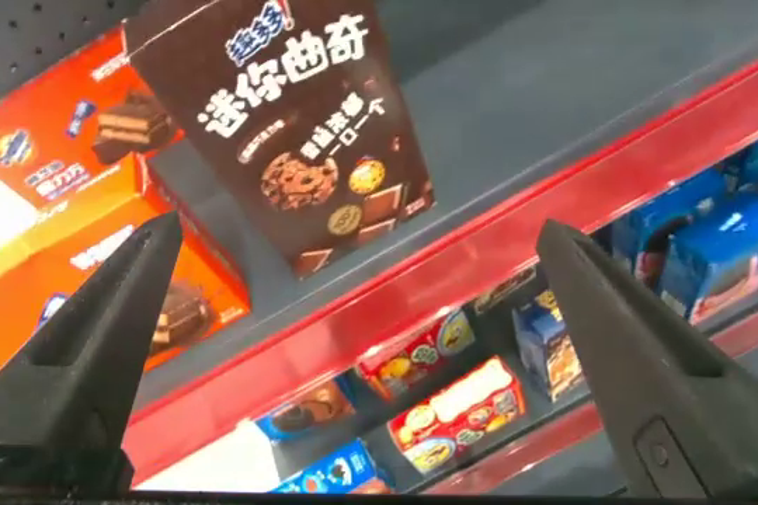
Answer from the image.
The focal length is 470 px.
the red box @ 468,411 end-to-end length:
14 centimeters
